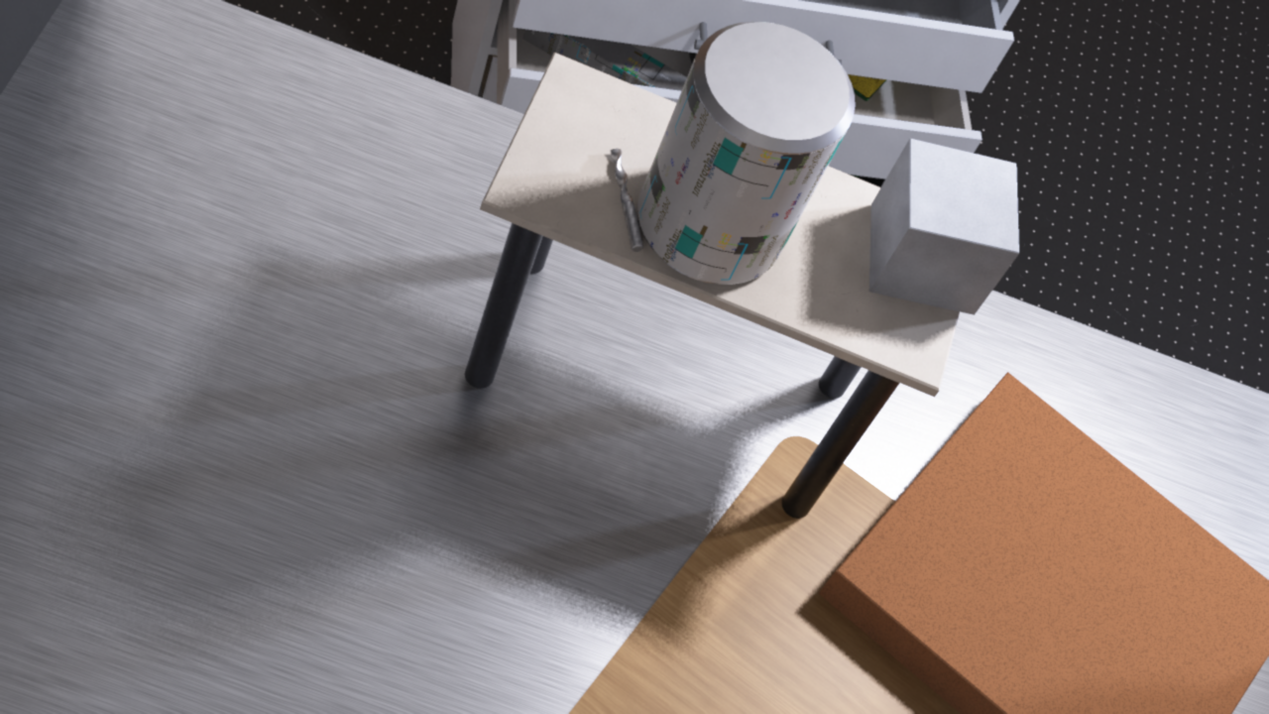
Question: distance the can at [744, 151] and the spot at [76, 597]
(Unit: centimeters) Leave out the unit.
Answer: 38.9

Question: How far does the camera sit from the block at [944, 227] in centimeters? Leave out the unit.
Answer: 84.3

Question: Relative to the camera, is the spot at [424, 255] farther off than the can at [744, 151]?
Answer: yes

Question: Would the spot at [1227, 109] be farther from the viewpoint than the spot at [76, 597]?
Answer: yes

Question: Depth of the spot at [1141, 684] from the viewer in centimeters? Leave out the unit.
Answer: 95.6

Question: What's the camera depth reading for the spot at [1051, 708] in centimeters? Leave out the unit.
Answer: 93.6

